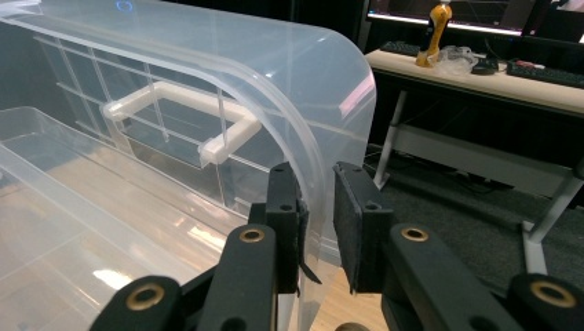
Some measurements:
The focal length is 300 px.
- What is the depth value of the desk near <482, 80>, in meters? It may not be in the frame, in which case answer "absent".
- 0.928m
